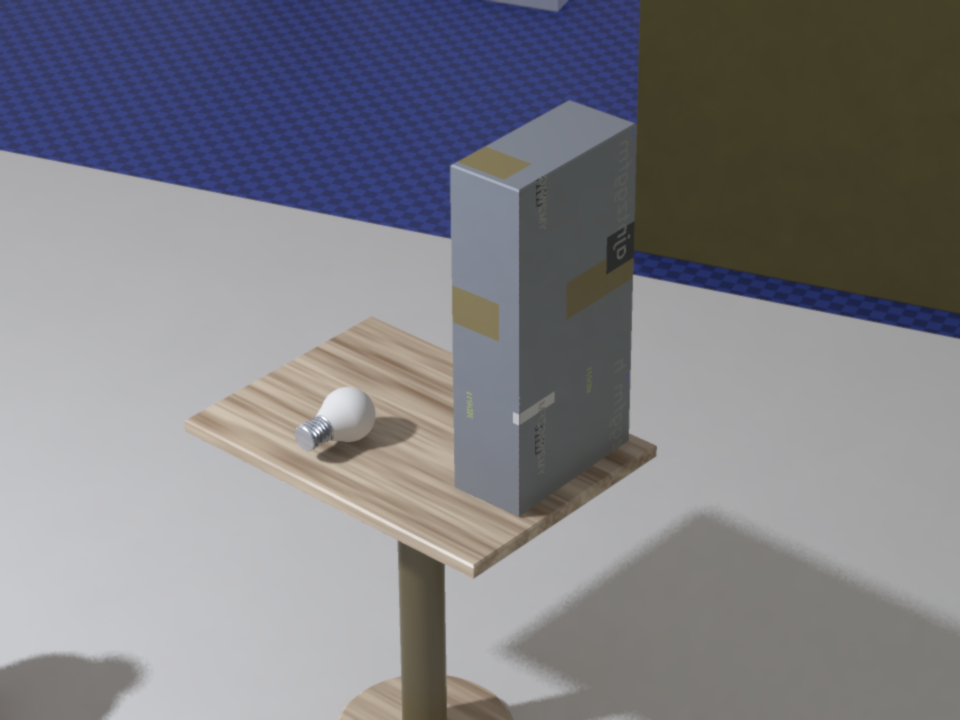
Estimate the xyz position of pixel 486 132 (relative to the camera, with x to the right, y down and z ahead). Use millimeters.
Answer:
(9, -298, 3653)

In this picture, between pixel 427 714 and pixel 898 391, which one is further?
pixel 898 391

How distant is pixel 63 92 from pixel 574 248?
2573 millimetres

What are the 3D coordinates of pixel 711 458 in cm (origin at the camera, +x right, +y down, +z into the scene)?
(14.3, 6.1, 172.0)

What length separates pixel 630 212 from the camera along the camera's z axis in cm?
130.9

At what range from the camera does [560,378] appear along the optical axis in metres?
1.31

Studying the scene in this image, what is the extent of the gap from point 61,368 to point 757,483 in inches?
18.22

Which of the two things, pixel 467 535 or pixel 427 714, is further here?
pixel 427 714

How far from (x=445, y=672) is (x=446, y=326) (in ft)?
1.44

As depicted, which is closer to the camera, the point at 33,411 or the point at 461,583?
the point at 461,583

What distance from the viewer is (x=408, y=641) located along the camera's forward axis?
144.4 cm

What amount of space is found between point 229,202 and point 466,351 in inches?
29.19

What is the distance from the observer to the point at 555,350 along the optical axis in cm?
129.8

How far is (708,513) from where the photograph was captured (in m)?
1.67

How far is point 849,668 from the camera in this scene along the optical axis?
1539 millimetres

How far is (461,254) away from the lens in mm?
1273

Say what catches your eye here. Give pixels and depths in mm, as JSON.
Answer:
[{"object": "bulb", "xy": [338, 419], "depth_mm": 1362}]

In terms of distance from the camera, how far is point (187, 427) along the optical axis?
1400 millimetres
